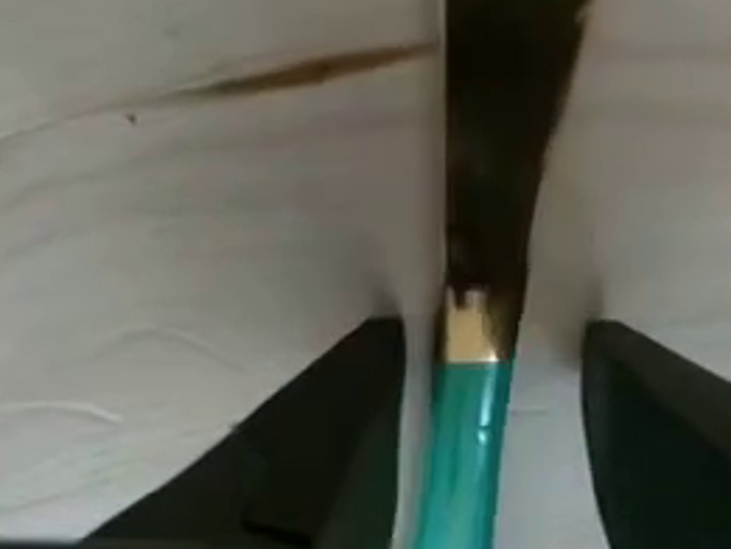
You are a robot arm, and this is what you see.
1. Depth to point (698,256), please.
9.4 centimeters
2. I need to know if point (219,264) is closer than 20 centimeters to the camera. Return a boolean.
true
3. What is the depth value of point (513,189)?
8.9 centimeters
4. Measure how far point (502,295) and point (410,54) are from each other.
2.8 centimeters
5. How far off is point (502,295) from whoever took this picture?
9.5 centimeters
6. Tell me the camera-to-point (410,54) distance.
8.3 centimeters
